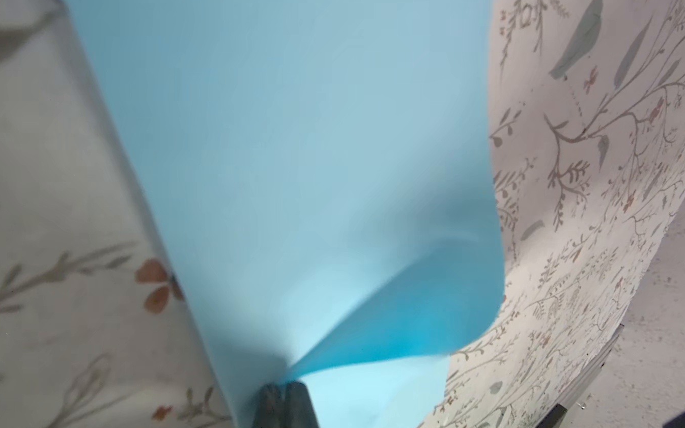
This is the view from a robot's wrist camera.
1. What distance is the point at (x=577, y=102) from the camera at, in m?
Roughly 0.160 m.
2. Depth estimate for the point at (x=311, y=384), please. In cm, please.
Roughly 10.3 cm.
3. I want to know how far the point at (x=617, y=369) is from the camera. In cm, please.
Roughly 63.6 cm.
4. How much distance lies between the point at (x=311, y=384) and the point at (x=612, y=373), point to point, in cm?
Roughly 72.2 cm.
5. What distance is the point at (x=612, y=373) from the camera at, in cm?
Roughly 64.1 cm.
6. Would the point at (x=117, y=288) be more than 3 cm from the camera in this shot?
Yes.
